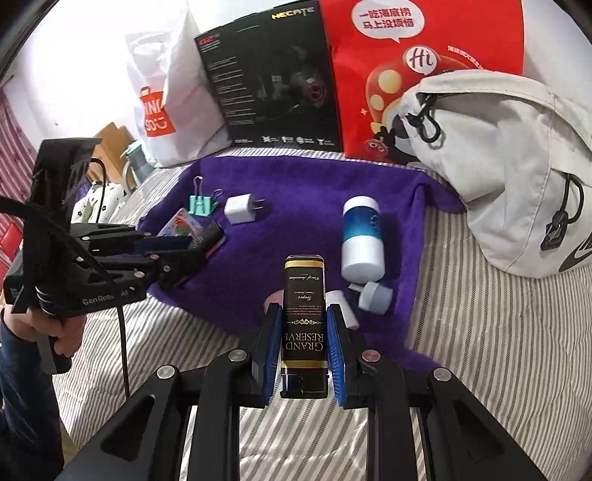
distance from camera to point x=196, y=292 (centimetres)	23.1
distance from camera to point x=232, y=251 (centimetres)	25.4
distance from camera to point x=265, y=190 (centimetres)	30.5
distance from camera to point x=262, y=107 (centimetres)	32.2
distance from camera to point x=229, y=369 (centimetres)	6.9
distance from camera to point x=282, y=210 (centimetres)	27.6
